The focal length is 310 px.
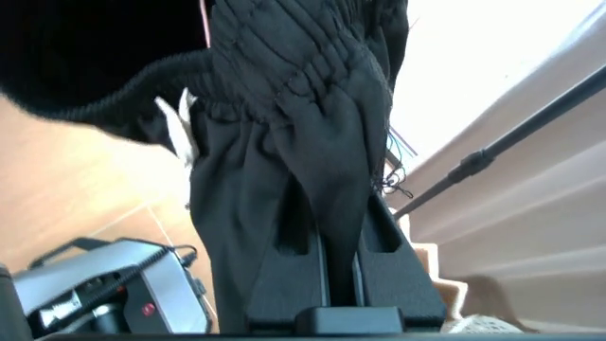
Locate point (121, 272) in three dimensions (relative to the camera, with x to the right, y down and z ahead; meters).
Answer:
(-0.505, 0.296, 0.852)

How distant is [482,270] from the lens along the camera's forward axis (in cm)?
103.4

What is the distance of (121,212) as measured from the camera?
1142 mm

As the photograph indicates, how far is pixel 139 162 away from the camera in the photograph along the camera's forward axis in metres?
1.22

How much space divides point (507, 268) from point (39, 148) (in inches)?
68.58

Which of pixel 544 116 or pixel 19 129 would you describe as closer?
pixel 544 116

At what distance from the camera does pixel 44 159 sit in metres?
1.18

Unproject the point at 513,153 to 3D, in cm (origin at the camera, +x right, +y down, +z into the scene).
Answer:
(51.2, -3.3, 72.0)

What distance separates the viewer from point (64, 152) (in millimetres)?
1203

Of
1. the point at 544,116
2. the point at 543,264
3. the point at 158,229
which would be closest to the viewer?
the point at 544,116

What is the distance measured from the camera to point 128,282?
84.9 cm

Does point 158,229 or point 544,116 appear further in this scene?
point 158,229

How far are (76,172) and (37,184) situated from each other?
0.14 metres

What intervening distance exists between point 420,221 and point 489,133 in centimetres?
58.5

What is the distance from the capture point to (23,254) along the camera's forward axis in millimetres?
1054

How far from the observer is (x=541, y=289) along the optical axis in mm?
836

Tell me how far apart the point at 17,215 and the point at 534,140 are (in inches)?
63.94

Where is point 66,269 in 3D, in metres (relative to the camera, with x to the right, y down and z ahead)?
(-0.655, 0.286, 0.841)

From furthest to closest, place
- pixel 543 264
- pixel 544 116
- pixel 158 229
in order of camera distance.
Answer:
pixel 158 229
pixel 543 264
pixel 544 116

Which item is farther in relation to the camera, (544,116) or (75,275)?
(75,275)

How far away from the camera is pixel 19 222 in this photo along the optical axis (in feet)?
3.57

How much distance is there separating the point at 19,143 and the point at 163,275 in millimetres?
889

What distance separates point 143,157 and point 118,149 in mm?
107
